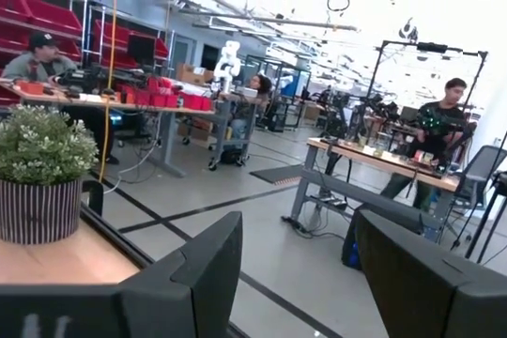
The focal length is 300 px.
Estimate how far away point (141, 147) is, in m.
3.684
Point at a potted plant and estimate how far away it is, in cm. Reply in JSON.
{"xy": [38, 150], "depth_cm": 47.2}
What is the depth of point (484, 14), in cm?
354.0
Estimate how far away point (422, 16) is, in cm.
403.2
